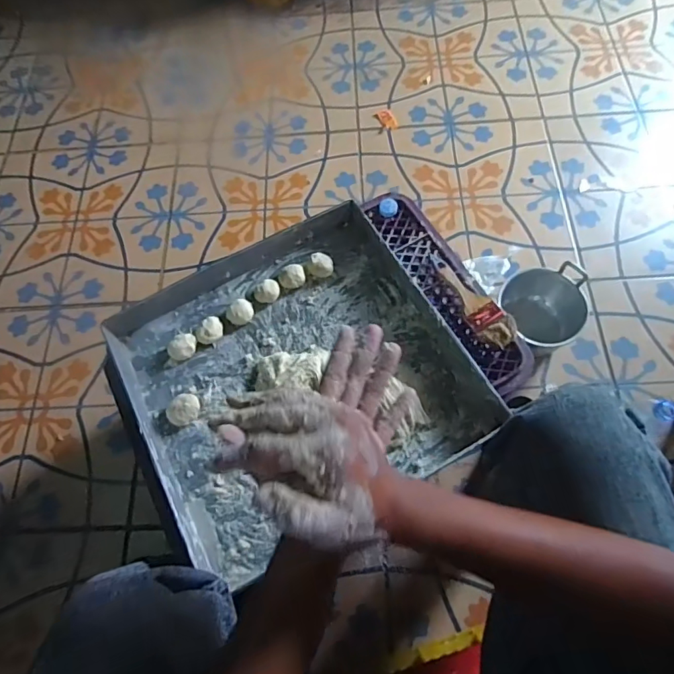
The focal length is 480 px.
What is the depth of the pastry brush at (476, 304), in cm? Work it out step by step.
Edge pixels: (429, 258), (510, 344)
Actual size across the line of sight: about 18.9 cm
Apparent size = sqrt((510 - 429)^2 + (344 - 258)^2) = 118 px
Distance = focal length * actual size / apparent size = 480 * 18.9 / 118 = 76.9 cm
